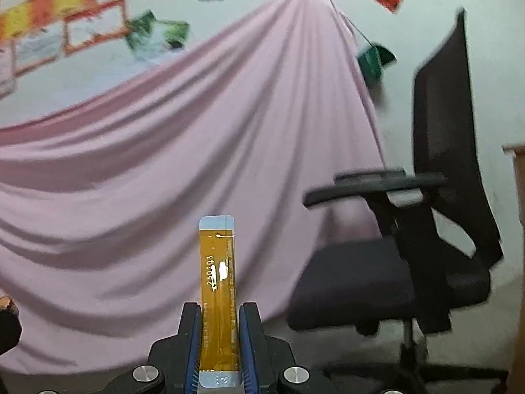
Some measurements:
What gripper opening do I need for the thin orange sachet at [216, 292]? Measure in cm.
1.3
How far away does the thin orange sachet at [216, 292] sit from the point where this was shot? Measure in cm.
12.3
